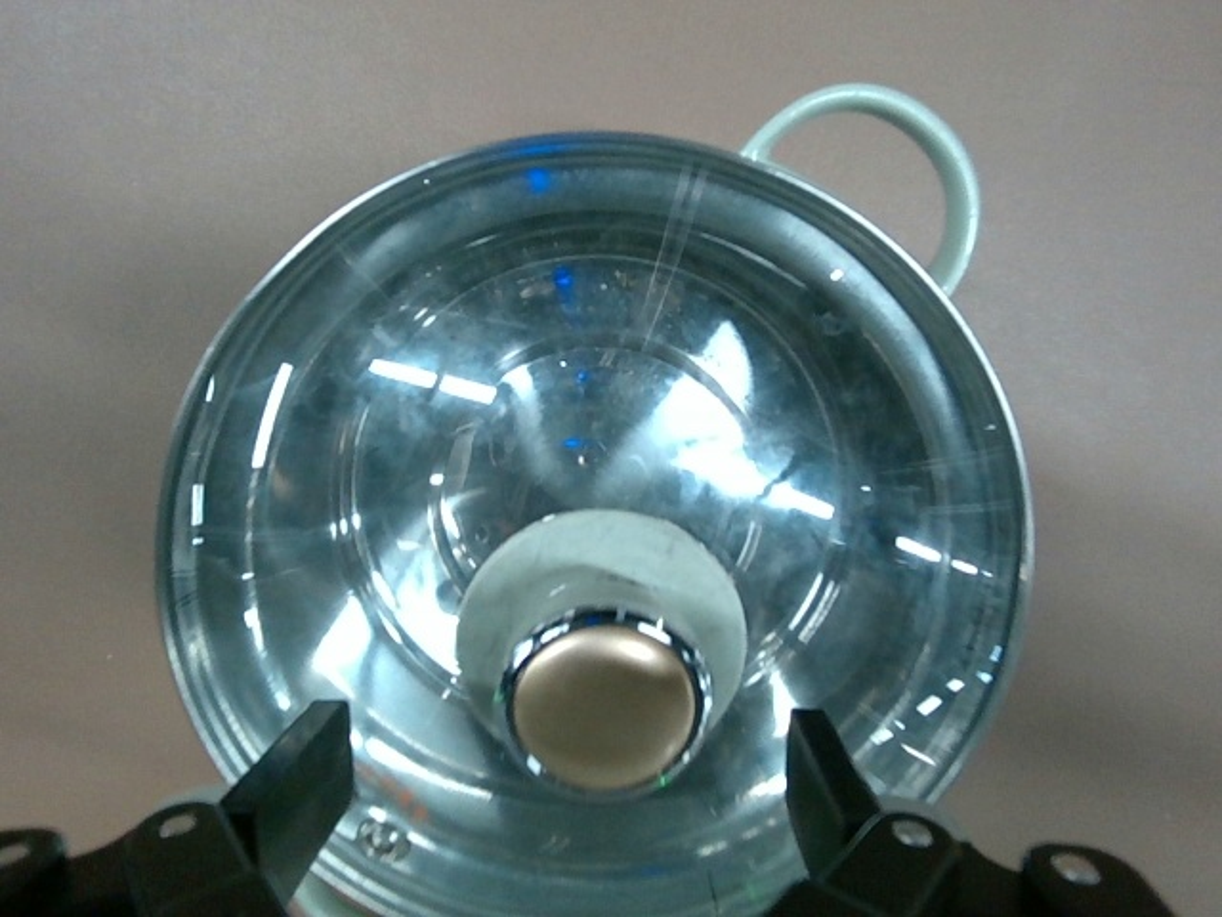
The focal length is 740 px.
**Question:** Suppose the round metallic knob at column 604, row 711 and the lid traded spots. Would the round metallic knob then be farther from the camera than the lid?
**Answer:** yes

**Question:** First claim: the lid is closer to the camera than the round metallic knob. Second claim: the round metallic knob is closer to the camera than the lid. Which should be rejected, the first claim or the second claim?
**Answer:** the first claim

